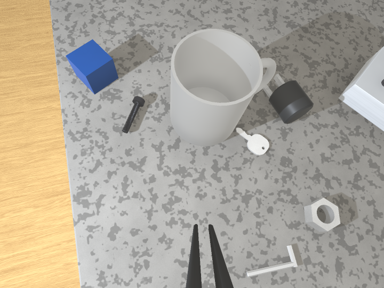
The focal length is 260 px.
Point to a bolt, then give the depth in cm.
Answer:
(133, 112), 32.1 cm

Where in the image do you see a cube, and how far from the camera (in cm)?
[92,66], 30.6 cm

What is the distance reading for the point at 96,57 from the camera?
31.1cm

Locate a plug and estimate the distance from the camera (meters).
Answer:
(288, 100), 0.315 meters

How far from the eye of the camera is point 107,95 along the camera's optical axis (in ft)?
1.11

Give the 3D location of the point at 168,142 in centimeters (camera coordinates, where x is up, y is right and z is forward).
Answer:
(0.2, -3.0, 32.2)

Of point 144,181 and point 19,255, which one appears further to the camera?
point 19,255

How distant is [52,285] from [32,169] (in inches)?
16.03

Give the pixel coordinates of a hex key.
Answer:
(276, 266)

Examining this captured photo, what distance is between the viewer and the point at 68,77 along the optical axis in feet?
1.13

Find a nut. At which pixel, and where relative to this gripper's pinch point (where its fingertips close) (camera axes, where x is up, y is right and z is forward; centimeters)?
(328,212), offset (-2.7, 15.3, 13.3)

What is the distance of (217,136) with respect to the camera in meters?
0.30

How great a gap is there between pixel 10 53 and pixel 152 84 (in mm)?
1103

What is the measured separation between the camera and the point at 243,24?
40.4 cm

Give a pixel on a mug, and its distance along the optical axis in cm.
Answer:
(214, 80), 33.3 cm

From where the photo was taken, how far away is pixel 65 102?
0.33 meters

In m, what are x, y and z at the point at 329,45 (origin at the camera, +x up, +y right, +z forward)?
(0.156, 0.217, 0.404)

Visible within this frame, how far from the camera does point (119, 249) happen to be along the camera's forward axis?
0.27m

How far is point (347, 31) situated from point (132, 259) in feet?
1.53

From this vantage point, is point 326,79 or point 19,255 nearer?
point 326,79

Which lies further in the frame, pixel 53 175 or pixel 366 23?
pixel 53 175

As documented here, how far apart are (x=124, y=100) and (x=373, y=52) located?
0.40 metres

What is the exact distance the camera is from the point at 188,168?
0.31 metres
